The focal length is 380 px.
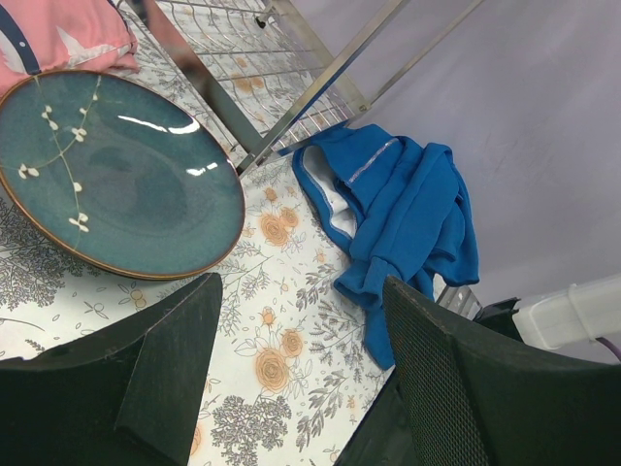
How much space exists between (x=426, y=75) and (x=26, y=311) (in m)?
0.696

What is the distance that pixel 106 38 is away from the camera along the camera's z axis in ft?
1.234

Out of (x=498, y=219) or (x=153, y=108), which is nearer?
(x=153, y=108)

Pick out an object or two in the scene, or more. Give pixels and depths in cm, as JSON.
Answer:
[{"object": "blue garment", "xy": [408, 204], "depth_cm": 57.3}, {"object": "dark teal plate", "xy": [117, 175], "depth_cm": 33.7}]

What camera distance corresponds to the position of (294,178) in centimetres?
55.8

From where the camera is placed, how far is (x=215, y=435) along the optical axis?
0.302 m

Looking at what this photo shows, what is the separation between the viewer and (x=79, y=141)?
324 millimetres

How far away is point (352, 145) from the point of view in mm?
633

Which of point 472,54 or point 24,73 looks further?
point 472,54

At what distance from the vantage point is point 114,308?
0.298 m

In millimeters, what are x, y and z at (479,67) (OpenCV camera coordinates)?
(305, -292, 650)

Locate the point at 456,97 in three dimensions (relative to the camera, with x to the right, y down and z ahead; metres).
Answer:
(0.278, -0.251, 0.683)

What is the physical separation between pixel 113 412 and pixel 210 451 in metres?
0.267

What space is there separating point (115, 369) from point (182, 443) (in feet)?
0.165

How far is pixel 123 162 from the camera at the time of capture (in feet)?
1.140

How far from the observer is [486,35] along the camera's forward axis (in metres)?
0.630

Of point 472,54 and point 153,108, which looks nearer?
point 153,108

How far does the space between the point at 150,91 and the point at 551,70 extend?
1.994 ft
